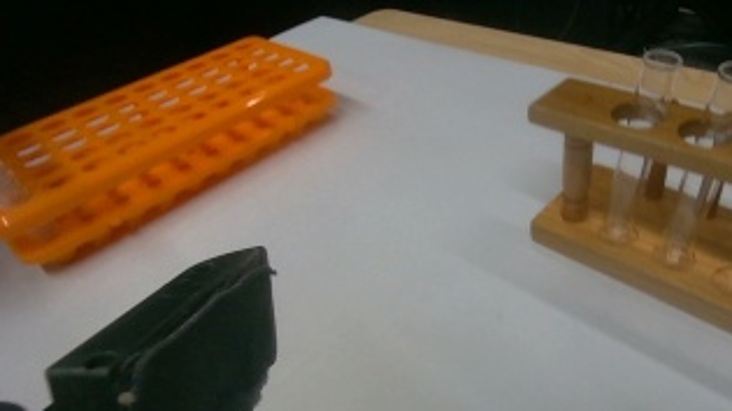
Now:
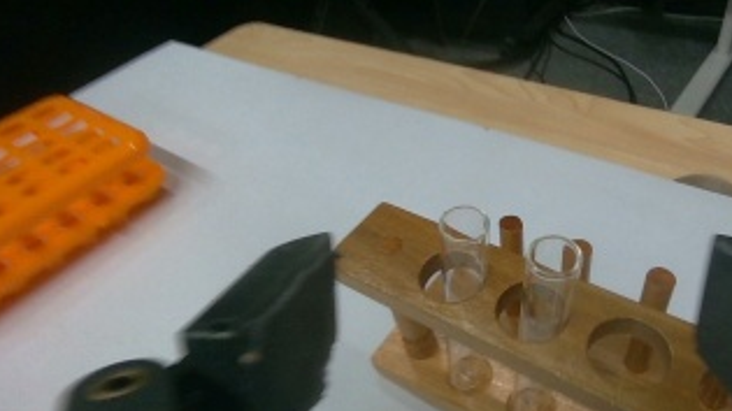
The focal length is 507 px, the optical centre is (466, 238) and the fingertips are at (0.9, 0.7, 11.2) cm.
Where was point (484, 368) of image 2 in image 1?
[631, 232]
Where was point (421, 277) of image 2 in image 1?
[613, 116]
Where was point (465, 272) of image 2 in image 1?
[647, 118]
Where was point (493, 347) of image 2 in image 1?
[679, 154]
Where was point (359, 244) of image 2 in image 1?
[556, 98]
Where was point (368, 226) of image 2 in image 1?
[561, 88]
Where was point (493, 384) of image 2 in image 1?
[640, 241]
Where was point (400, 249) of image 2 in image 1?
[591, 101]
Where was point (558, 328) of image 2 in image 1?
out of view
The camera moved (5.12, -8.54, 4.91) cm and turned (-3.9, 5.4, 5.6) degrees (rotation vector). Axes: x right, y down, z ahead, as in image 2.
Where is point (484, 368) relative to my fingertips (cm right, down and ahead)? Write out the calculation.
In image 1: (631, 232)
Lens distortion: small
Corrected for the turn = (631, 232) rotated by (3.9, -5.4, -5.6) degrees = (577, 185)
Disparity in y = 185 - 368 = -183 px
Pixels from centre = 185 - 238 = -53 px
Depth = (focal length * move down - pixels from centre * move ahead) / disparity = (507 * (-8.54) - (-53) * 4.91) / (-183) = (-4329.78 - (-260.23)) / (-183) = -4069.55 / (-183) = 22.2 cm
Right of the camera = (x - centre x) * depth / focal length = (484 - 466) * 22.2 / 507 = 0.8 cm
Down from the camera = (y - centre y) * depth / focal length = (368 - 238) * 22.2 / 507 = 5.7 cm
Offset = (right, down, depth) - fingertips = (0.8, 5.7, 22.2) - (0.9, 0.7, 11.2) = (-0.1, 5.0, 11.0) cm
Would the fingertips close on that exact spot? no
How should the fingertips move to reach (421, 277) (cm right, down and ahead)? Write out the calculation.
In image 1: (613, 116)
Lens distortion: small
Corrected for the turn = (613, 116) rotated by (3.9, -5.4, -5.6) degrees = (551, 70)
Disparity in y = 70 - 277 = -207 px
Pixels from centre = 70 - 238 = -168 px
Depth = (focal length * move down - pixels from centre * move ahead) / disparity = (507 * (-8.54) - (-168) * 4.91) / (-207) = (-4329.78 - (-824.88)) / (-207) = -3504.9 / (-207) = 16.9 cm
Right of the camera = (x - centre x) * depth / focal length = (421 - 466) * 16.9 / 507 = -1.5 cm
Down from the camera = (y - centre y) * depth / focal length = (277 - 238) * 16.9 / 507 = 1.3 cm
Offset = (right, down, depth) - fingertips = (-1.5, 1.3, 16.9) - (0.9, 0.7, 11.2) = (-2.4, 0.6, 5.7) cm
Would the fingertips close on that exact spot? no
